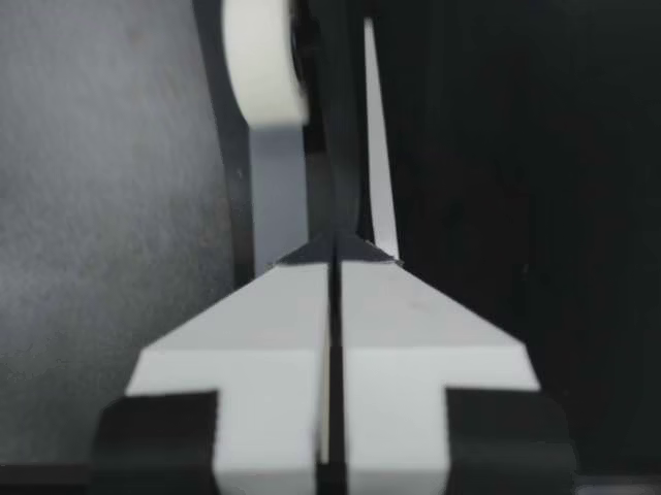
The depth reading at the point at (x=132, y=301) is 0.299 metres.
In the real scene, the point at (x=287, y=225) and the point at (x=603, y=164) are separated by 0.127 metres, point to point.
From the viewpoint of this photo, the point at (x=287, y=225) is 0.232 metres away.
